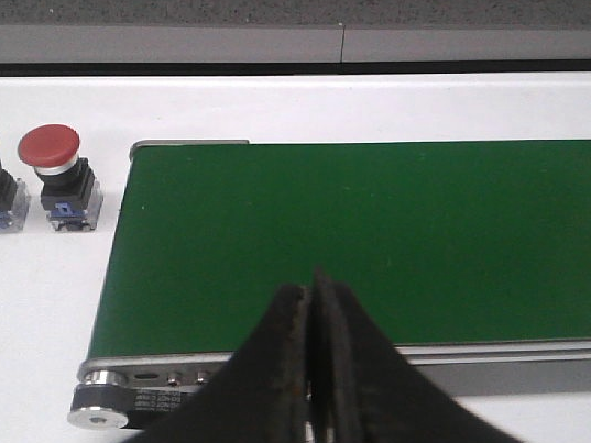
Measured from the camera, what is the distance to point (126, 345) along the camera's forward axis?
278 mm

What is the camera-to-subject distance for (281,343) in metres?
0.086

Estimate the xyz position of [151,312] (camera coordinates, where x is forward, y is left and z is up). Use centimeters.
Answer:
(29.0, 7.5, -4.8)

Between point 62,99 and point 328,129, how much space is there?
0.243 metres

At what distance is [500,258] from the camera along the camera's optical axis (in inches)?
12.39

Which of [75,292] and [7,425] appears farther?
[75,292]

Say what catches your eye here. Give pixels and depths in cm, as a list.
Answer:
- white table (33, 284): 37.6 cm
- green belt (398, 240): 32.2 cm
- red button (56, 164): 35.1 cm

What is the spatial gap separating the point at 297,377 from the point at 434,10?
0.465 metres

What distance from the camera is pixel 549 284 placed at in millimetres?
304

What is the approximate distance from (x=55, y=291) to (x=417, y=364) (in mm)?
242

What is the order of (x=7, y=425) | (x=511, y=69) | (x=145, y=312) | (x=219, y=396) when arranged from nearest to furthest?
(x=219, y=396) < (x=145, y=312) < (x=7, y=425) < (x=511, y=69)

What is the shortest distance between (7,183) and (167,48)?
0.197m

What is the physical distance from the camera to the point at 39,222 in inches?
16.12

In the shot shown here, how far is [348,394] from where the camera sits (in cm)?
7.1

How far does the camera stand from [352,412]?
2.61 inches

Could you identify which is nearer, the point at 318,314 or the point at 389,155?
the point at 318,314

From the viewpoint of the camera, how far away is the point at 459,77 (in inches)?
20.91

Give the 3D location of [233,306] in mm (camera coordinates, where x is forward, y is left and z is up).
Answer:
(293, 33, -45)
